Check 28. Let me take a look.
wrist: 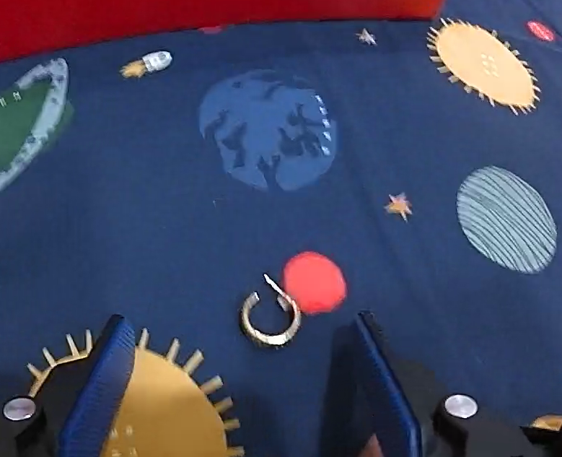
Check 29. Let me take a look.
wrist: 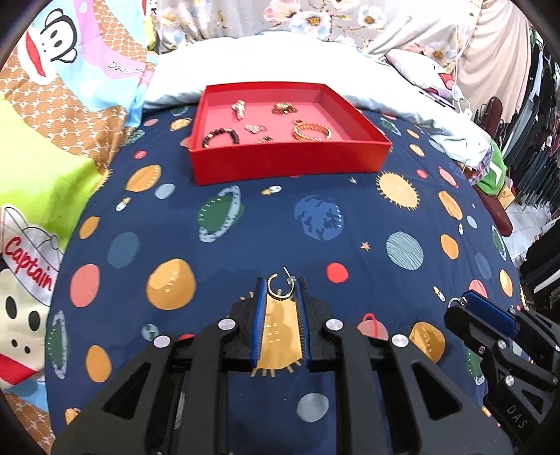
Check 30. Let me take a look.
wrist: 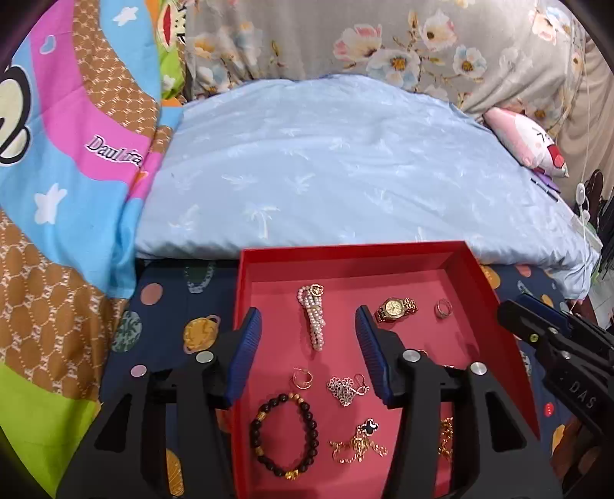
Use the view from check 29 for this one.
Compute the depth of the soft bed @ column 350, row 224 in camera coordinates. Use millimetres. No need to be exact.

216 mm

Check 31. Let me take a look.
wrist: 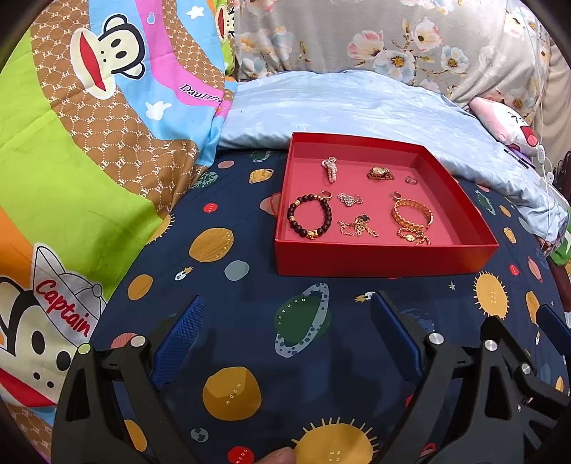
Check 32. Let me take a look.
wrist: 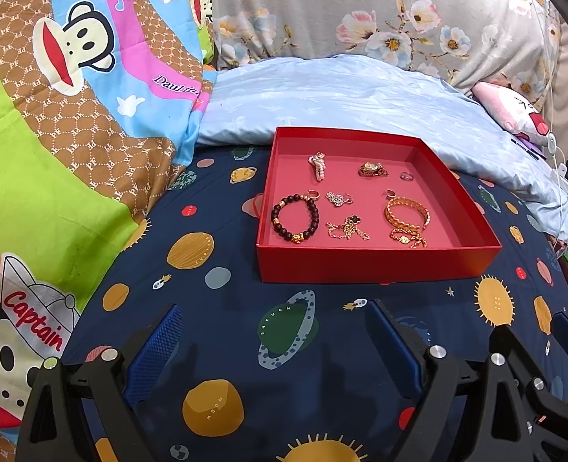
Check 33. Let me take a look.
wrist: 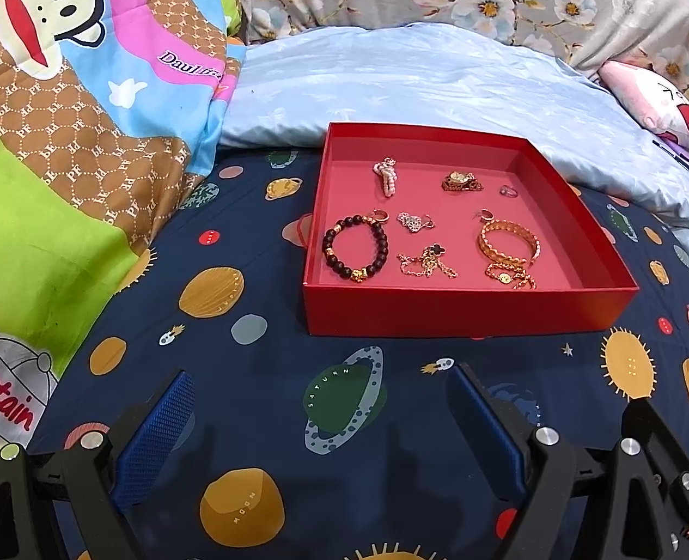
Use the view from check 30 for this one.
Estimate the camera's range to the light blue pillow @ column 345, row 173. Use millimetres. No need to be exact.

320 mm

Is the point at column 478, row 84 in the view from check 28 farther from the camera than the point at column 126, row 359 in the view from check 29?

Yes

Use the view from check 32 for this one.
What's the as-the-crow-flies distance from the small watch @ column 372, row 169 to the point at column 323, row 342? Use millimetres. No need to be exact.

247 mm

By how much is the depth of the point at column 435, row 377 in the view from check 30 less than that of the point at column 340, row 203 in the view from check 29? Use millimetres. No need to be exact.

170 mm

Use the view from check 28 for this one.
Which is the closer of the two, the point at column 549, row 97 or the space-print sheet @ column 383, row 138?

The space-print sheet @ column 383, row 138

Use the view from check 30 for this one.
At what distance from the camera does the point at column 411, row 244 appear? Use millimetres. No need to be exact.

218 mm

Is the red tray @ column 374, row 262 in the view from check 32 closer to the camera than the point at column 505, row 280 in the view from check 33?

Yes

